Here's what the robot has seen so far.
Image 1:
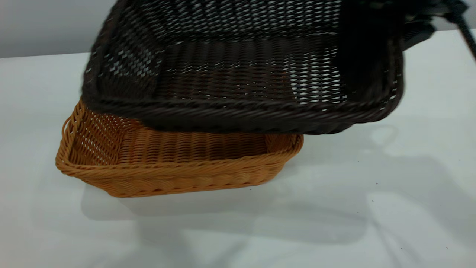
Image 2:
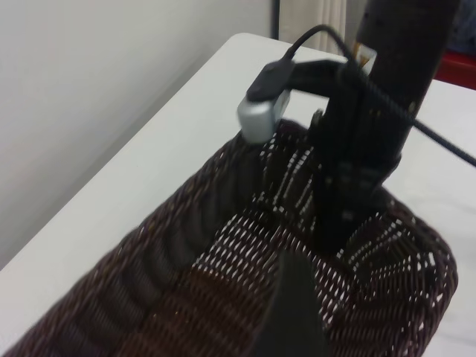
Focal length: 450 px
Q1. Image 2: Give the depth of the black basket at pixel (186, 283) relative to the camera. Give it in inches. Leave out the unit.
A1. 20.3

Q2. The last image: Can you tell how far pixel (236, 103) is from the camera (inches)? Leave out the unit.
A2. 30.7

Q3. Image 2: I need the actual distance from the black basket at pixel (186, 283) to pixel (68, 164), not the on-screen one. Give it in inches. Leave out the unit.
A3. 13.8

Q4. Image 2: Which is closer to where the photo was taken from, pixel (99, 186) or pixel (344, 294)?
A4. pixel (344, 294)

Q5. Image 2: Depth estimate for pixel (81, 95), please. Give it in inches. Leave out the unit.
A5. 28.7

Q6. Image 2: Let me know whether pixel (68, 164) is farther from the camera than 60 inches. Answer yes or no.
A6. no

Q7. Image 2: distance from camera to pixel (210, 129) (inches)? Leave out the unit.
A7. 29.2

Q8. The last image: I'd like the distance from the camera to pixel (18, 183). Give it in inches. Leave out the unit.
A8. 25.6

